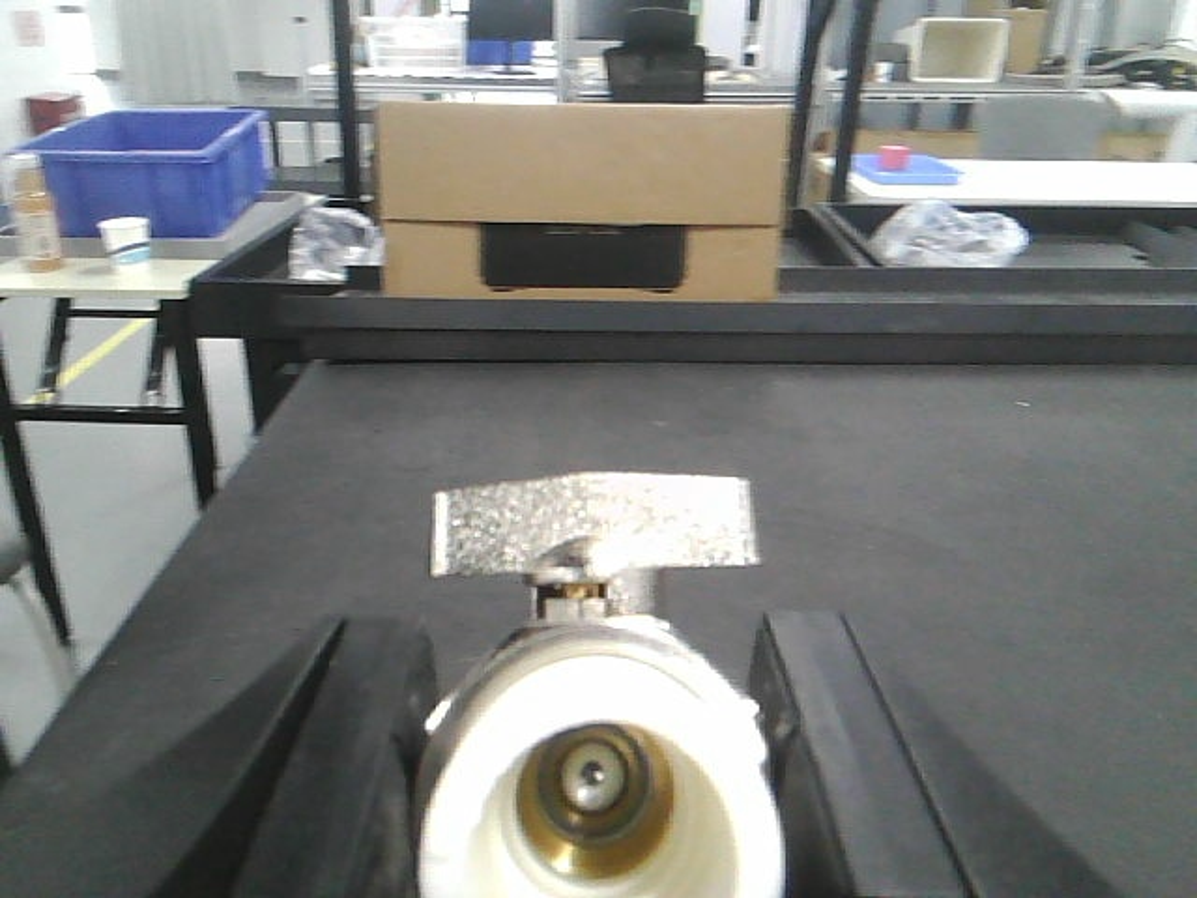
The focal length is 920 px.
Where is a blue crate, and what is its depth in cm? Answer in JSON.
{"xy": [141, 163], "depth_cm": 147.5}
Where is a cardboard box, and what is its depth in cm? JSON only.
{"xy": [580, 197], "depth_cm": 100.8}
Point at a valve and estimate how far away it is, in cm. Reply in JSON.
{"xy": [599, 796], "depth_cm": 10.6}
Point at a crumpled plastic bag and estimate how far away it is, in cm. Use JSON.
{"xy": [945, 232], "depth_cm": 164.9}
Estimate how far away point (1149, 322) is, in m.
1.042
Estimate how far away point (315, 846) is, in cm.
7.5
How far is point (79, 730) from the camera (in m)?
0.548
